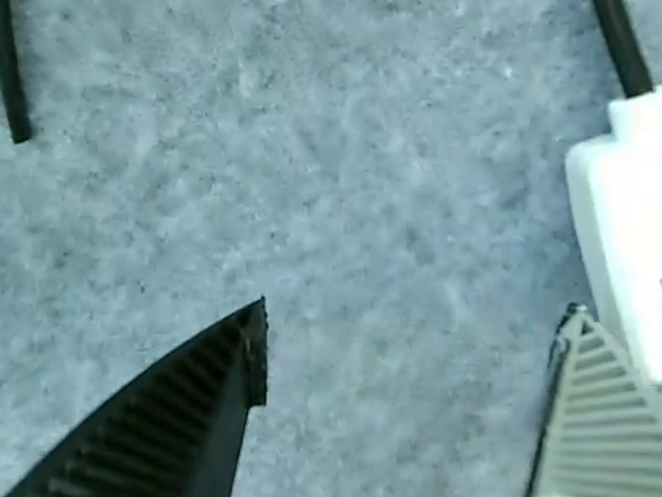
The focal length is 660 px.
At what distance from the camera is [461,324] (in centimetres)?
15.2

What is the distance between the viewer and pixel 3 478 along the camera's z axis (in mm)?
173

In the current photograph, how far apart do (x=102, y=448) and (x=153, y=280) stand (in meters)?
0.06

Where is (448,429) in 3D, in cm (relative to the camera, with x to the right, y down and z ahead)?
(2.9, 4.5, 16.6)

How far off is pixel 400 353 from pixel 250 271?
0.04 metres

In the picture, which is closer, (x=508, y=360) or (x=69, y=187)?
(x=69, y=187)

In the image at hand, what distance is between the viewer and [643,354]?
0.419ft

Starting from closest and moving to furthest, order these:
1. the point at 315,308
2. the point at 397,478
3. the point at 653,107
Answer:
the point at 653,107
the point at 315,308
the point at 397,478

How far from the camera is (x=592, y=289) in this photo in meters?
0.14

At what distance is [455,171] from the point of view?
0.13m

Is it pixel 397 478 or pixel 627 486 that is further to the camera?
pixel 397 478

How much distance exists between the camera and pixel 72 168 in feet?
0.44

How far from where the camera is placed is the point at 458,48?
0.12 meters

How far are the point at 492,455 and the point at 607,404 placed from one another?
0.255 ft

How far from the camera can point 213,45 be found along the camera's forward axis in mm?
122

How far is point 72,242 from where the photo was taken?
0.463ft

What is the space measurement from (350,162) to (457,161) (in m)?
0.02

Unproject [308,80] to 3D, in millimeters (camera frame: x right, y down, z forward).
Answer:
(-4, -32, 125)

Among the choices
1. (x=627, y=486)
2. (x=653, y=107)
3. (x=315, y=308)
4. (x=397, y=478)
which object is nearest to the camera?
(x=627, y=486)

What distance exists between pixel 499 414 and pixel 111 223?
0.10m

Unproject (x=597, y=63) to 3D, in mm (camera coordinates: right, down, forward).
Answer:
(50, -35, 125)

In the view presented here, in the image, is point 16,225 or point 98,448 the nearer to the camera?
point 98,448

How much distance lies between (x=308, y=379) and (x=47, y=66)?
0.09m
